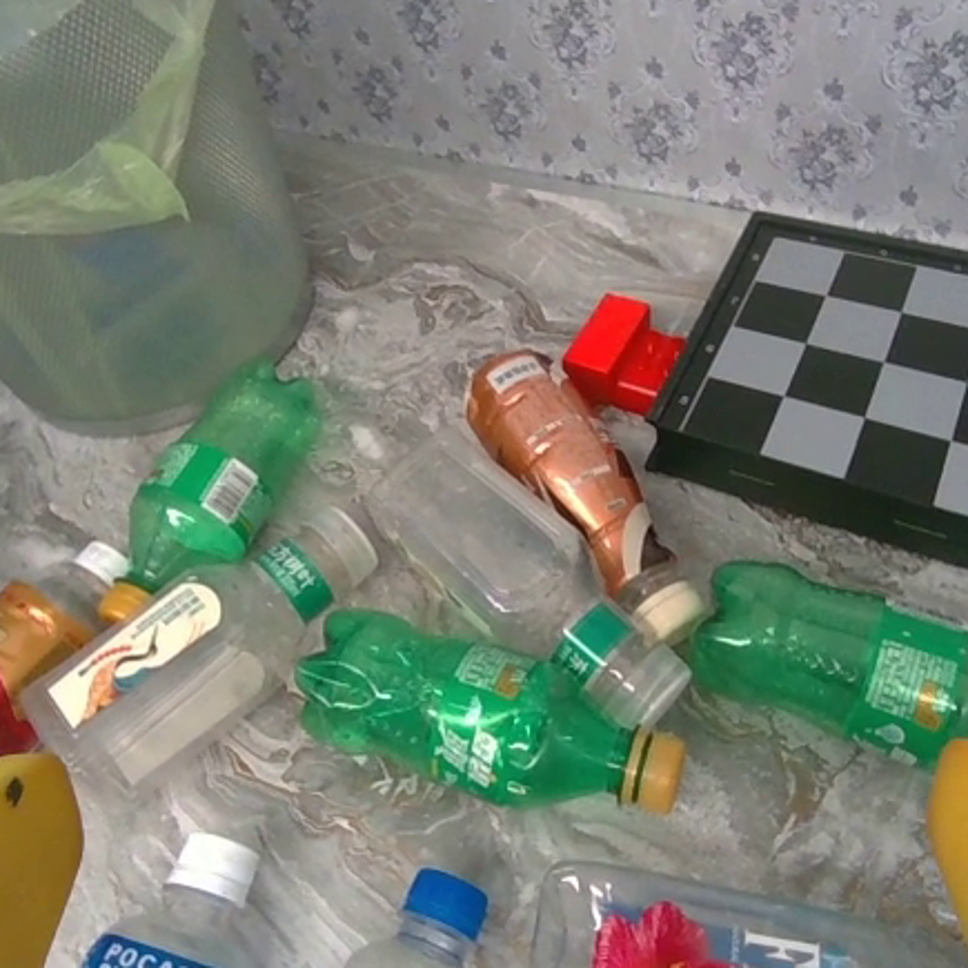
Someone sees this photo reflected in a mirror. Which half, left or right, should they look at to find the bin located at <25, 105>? right
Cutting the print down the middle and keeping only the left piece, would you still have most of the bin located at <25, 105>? yes
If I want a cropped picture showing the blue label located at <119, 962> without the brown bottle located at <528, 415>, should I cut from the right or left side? right
